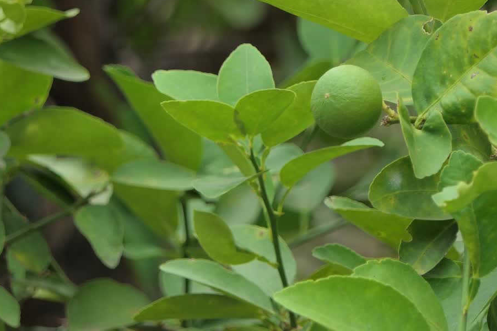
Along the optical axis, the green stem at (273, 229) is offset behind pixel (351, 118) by 105 millimeters.
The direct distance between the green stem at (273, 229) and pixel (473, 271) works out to 164 millimeters.
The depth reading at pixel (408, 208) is 609 millimeters.
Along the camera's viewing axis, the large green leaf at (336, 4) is 641 millimeters out.
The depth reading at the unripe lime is 601 millimeters.
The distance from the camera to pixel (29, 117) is 872 millimeters.
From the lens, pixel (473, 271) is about 578 millimeters away.
